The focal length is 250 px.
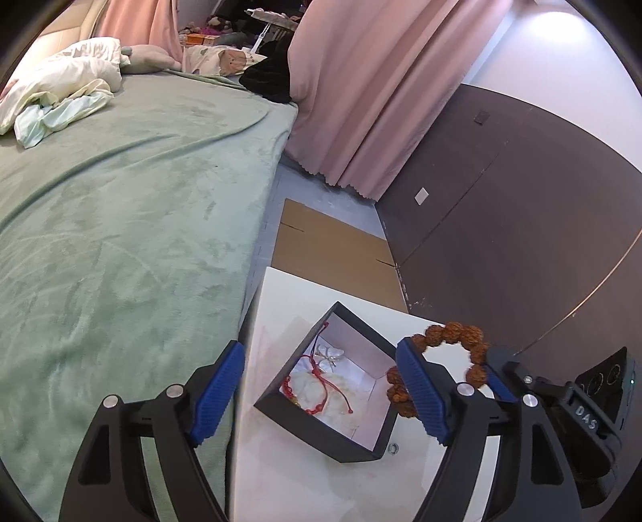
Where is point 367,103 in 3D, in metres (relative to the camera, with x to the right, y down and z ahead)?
(0.283, -1.028, 1.208)

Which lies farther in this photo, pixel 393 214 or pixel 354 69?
pixel 393 214

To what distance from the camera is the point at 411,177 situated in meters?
1.464

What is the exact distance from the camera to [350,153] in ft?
4.701

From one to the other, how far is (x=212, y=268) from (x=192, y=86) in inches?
44.16

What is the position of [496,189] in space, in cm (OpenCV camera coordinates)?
(76.1, -36.7, 82.4)

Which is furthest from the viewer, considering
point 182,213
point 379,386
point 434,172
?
point 434,172

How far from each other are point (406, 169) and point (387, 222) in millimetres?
411

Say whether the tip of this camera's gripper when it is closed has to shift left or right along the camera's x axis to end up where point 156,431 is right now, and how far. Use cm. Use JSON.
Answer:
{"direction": "left", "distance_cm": 5.0}

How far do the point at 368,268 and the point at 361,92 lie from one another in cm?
104.9

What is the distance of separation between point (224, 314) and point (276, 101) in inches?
48.81

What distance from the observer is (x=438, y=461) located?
225mm

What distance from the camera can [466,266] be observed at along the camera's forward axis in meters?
0.911

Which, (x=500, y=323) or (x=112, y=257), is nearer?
(x=112, y=257)

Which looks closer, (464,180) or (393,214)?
(464,180)

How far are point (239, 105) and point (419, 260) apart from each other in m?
1.115

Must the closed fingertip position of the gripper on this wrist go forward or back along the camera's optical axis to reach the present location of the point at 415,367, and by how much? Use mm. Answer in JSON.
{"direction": "back", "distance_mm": 35}

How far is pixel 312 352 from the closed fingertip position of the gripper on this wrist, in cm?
14.0

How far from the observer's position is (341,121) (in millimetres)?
1303

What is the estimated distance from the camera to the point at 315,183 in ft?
5.379

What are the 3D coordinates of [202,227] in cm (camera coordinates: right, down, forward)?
(-16.2, -6.4, 30.5)

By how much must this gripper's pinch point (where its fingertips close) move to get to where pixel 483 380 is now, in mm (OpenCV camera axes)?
(116, 41, 4)

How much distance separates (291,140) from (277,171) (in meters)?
0.233

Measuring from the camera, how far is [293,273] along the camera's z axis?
0.991 metres

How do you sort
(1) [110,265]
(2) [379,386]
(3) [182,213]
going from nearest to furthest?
(1) [110,265] → (2) [379,386] → (3) [182,213]

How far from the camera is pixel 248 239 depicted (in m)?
0.346

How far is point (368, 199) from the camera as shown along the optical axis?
184.5 cm
